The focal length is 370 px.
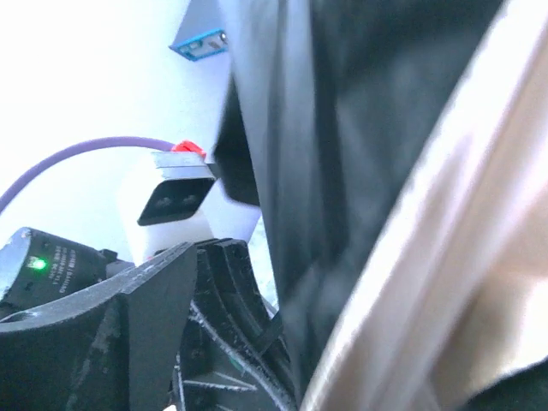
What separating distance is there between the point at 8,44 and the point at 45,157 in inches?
6.94

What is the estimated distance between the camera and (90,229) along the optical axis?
27.95 inches

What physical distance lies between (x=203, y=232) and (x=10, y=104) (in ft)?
1.742

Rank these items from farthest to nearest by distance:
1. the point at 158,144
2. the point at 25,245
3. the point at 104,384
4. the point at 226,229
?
the point at 226,229, the point at 158,144, the point at 25,245, the point at 104,384

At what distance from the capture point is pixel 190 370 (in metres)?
0.223

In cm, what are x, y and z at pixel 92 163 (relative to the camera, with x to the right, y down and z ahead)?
(-32.2, -7.4, 68.5)

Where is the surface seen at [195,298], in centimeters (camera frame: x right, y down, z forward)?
(-4.4, 5.3, 21.6)

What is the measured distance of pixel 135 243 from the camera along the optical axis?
0.223m

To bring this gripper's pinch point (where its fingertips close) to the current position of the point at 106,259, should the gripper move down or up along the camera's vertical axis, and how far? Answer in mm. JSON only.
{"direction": "down", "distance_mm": 23}

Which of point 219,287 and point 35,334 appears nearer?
point 35,334

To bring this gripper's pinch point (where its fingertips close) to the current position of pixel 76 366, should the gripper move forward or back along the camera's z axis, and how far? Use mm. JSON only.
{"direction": "back", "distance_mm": 77}

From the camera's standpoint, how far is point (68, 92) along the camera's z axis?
2.090ft

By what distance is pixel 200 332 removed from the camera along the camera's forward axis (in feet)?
0.728

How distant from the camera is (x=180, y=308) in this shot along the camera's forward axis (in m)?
0.130

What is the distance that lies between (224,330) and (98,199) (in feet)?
1.890

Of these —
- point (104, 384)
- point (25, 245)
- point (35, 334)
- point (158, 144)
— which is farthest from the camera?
point (158, 144)

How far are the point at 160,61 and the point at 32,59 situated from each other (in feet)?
0.644

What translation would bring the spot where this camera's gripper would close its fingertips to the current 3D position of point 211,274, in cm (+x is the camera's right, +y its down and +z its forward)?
(-4.2, 2.3, 7.7)

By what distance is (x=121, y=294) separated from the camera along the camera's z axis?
93mm

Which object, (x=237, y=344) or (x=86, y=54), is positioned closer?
(x=237, y=344)

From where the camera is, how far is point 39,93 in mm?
618

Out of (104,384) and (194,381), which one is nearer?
(104,384)

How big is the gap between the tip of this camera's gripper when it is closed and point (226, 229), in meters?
0.719

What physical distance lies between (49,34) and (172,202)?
1.806ft

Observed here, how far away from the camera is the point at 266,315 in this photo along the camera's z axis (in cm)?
23.6

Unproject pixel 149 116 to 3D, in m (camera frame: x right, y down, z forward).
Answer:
(-0.232, -0.168, 0.711)

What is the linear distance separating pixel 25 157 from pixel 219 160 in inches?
21.53
